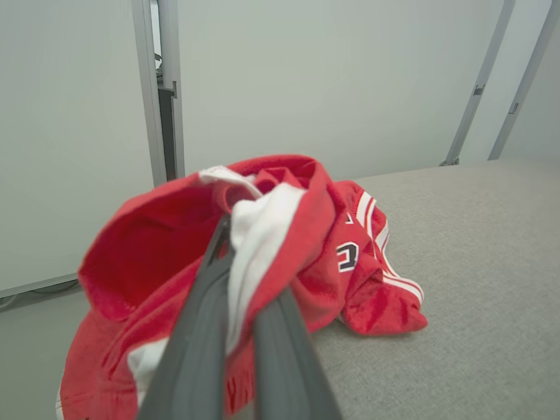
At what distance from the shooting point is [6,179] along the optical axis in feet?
1.53

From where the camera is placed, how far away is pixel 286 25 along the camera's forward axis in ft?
2.04

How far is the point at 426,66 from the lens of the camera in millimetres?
919

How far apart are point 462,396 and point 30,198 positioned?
27.81 inches

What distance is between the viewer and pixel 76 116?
48.6cm

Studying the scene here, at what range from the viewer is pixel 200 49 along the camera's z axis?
0.55 m

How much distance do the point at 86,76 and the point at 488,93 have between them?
4.329 ft

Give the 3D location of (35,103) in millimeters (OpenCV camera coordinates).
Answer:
(-428, -189, 442)

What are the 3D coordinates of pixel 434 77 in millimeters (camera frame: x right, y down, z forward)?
(495, -426, 966)

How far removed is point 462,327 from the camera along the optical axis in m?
0.26

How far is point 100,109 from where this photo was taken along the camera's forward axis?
50.4cm

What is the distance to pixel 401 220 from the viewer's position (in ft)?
1.35

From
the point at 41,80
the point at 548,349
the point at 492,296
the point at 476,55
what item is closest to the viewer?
the point at 548,349

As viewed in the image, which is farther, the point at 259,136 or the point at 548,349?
the point at 259,136

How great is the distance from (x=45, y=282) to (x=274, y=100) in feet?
2.29

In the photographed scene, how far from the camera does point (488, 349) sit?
0.24m

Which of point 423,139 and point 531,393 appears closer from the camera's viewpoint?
point 531,393

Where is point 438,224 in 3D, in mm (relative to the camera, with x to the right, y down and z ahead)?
(212, 19, 410)

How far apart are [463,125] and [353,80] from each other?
64.9cm

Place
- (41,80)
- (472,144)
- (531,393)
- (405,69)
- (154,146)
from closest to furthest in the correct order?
(531,393) → (41,80) → (154,146) → (405,69) → (472,144)

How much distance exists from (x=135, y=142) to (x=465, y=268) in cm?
59.3

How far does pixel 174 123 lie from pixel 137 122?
76 mm

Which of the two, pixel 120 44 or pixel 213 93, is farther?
pixel 213 93
